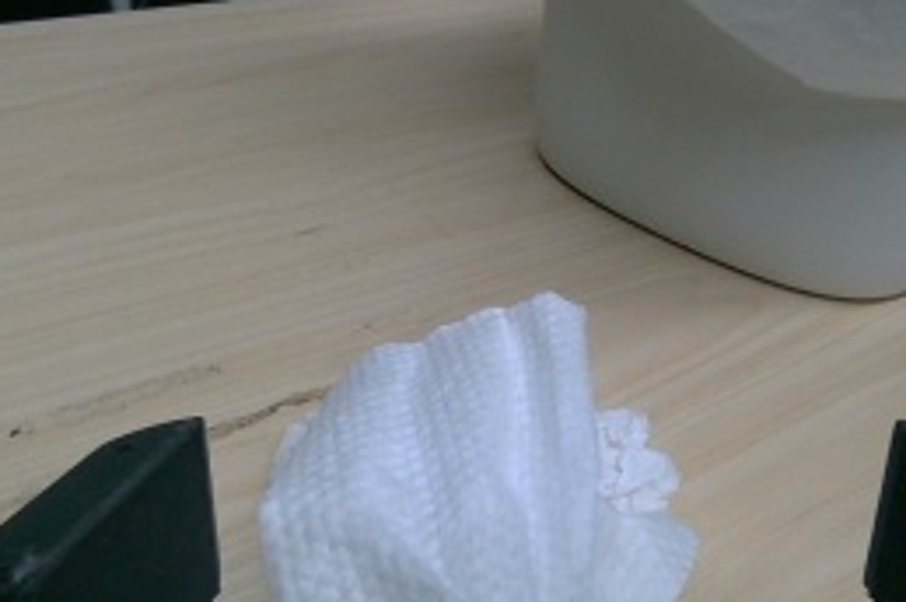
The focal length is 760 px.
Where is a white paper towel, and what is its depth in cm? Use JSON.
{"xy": [477, 547], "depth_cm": 13.2}
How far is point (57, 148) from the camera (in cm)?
31.0
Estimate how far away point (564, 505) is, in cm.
14.7
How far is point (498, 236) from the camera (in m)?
0.287
